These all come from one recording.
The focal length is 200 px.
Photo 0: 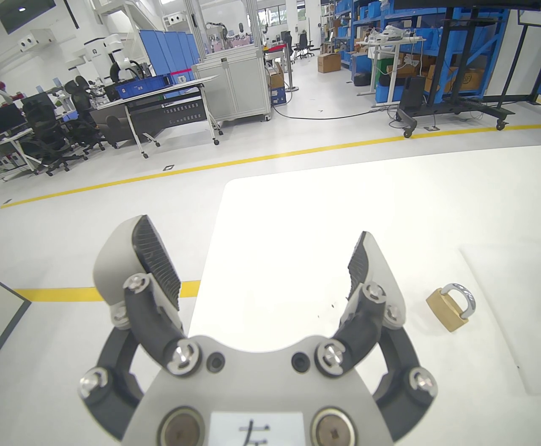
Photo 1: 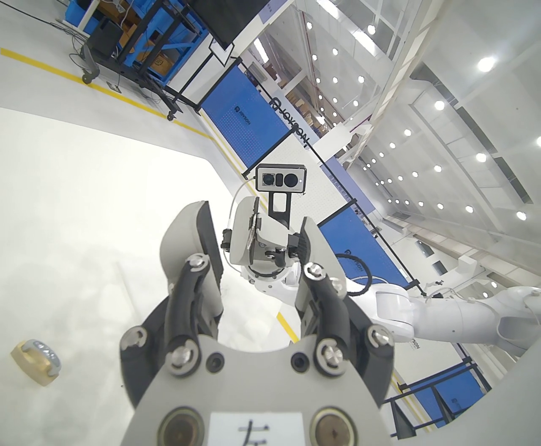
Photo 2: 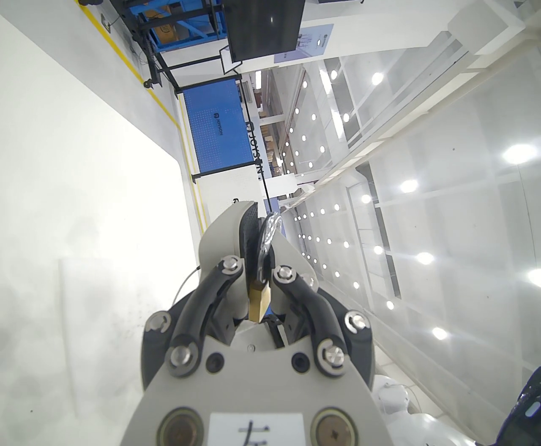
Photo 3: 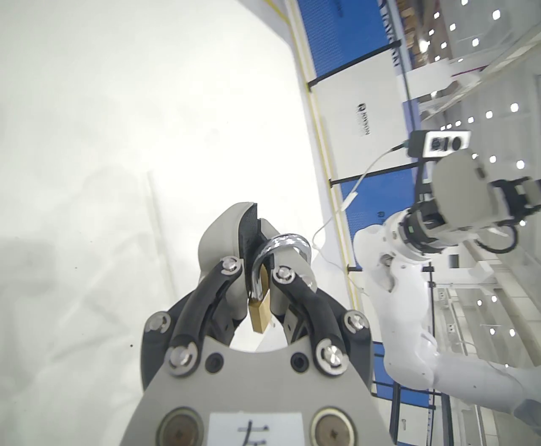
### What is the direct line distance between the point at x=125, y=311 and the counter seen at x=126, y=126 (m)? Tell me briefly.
0.17 m or so.

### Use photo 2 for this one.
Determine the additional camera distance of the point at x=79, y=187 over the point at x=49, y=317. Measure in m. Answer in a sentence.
The point at x=79, y=187 sits 0.08 m further back.

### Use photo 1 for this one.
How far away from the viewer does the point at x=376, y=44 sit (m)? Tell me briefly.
Roughly 3.40 m.

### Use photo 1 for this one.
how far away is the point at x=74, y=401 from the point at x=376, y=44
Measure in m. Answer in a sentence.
The distance is about 5.21 m.

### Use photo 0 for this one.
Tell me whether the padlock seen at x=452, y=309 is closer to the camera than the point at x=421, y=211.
yes

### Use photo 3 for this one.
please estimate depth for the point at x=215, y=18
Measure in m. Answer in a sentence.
That's 0.29 m.

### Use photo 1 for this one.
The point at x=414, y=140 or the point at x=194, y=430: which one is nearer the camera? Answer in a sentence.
The point at x=194, y=430 is nearer.

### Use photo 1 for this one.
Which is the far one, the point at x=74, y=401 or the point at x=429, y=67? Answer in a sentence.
The point at x=429, y=67 sits farther back.

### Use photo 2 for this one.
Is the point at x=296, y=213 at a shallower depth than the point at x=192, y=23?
no

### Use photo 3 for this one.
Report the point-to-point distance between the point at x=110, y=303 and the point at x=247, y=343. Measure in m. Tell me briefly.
Straight line: 0.22 m.

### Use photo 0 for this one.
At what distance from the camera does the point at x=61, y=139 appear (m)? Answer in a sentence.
It's 3.07 m away.

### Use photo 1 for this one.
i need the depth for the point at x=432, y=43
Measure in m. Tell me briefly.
Roughly 2.60 m.

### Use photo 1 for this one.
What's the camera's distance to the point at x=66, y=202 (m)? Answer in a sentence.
The camera is 0.28 m from the point at x=66, y=202.

